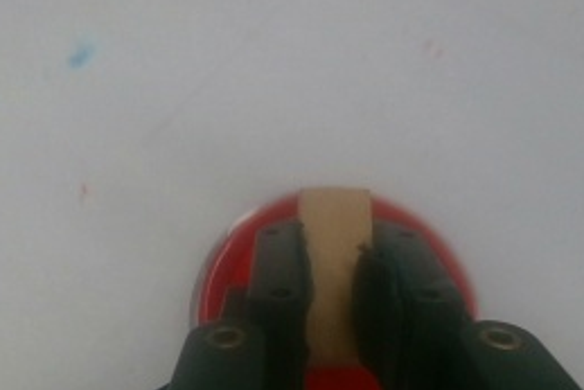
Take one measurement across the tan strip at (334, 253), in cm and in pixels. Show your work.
Actual size: about 3.5 cm
Edge pixels: (334, 188), (334, 366)
Size in pixels = 366 - 188 = 178 px
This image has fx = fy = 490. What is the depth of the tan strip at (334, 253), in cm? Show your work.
Distance from the camera = focal length * actual size / size in pixels = 490 * 3.5 / 178 = 9.6 cm
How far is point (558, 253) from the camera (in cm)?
16.1
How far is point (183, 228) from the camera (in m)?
0.156
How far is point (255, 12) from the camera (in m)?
0.199
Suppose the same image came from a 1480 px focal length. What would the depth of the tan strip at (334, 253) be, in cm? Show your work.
Distance from the camera = focal length * actual size / size in pixels = 1480 * 3.5 / 178 = 29.1 cm
